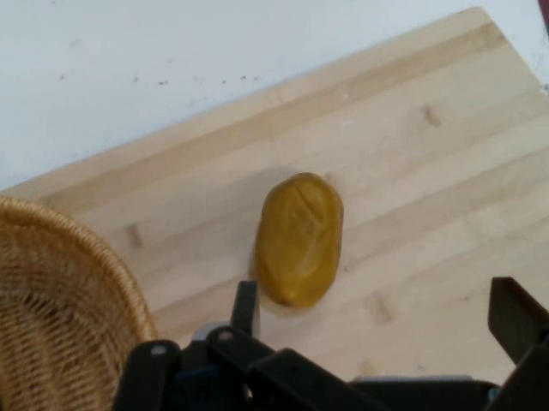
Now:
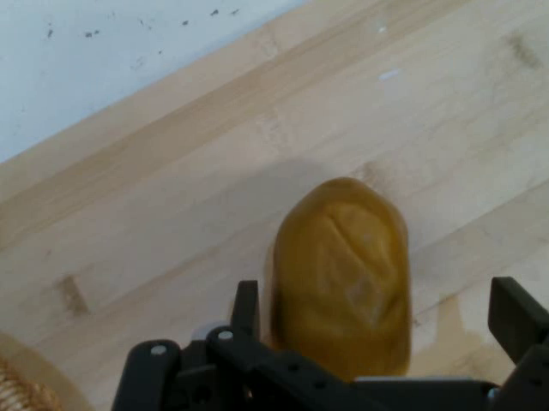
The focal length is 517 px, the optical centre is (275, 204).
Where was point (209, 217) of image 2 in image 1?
[225, 196]
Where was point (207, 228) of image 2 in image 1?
[223, 203]
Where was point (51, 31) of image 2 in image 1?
[136, 78]
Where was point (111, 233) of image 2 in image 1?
[163, 201]
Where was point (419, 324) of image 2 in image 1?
[347, 270]
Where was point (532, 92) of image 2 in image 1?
[433, 141]
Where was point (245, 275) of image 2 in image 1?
[244, 232]
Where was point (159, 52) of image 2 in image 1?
[204, 98]
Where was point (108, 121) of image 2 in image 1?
[168, 135]
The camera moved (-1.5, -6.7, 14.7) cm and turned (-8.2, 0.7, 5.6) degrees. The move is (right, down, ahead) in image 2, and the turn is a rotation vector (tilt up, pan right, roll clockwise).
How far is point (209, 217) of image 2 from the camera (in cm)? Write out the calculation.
In image 1: (225, 196)
Lens distortion: small
With the camera's turn undone = (225, 196) rotated by (8.2, -0.7, -5.6) degrees = (214, 127)
Disparity in y = 127 - 217 = -90 px
Pixels from centre = 127 - 204 = -77 px
Depth = (focal length · move down - pixels from centre · move ahead) / disparity = (517 · (-6.7) - (-77) · 14.7) / (-90) = (-3463.9 - (-1131.9)) / (-90) = -2332 / (-90) = 25.9 cm
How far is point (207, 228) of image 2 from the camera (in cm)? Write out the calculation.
In image 1: (223, 203)
Lens distortion: small
With the camera's turn undone = (223, 203) rotated by (8.2, -0.7, -5.6) degrees = (213, 134)
Disparity in y = 134 - 228 = -94 px
Pixels from centre = 134 - 204 = -70 px
Depth = (focal length · move down - pixels from centre · move ahead) / disparity = (517 · (-6.7) - (-70) · 14.7) / (-94) = (-3463.9 - (-1029)) / (-94) = -2434.9 / (-94) = 25.9 cm
